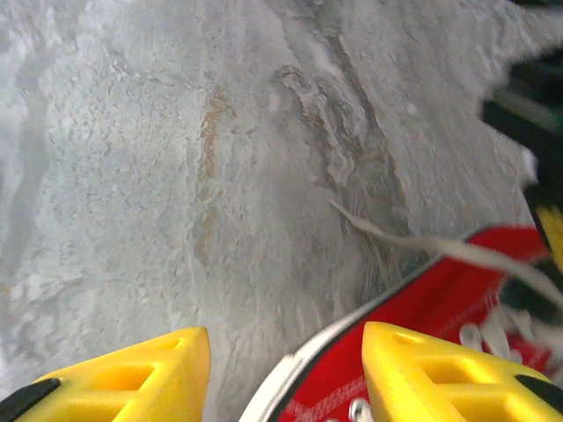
the marble at column 182, row 136 offset from the gripper tips along pointing direction (mm) ... 148
finger-to-red shoe at column 458, row 302 gap (mm) ... 117
gripper lateral delta to the marble at column 182, row 136 (mm; count right as positive) ... -64
Wrist camera up/down from the gripper's centerline toward the marble at column 182, row 136 ... up
